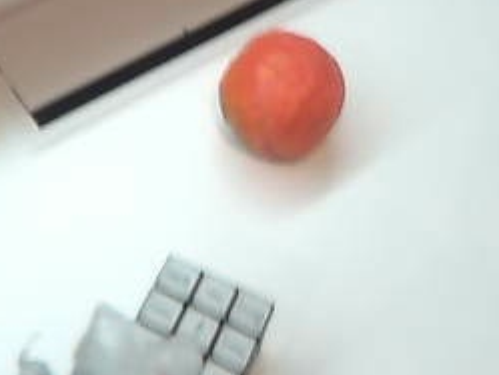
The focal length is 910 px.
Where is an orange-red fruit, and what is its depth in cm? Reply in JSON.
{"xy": [279, 95], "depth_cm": 50.0}
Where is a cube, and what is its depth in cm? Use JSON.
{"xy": [205, 343], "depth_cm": 42.2}
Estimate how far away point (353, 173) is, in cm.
54.3
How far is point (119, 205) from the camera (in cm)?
52.6
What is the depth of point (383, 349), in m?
0.481
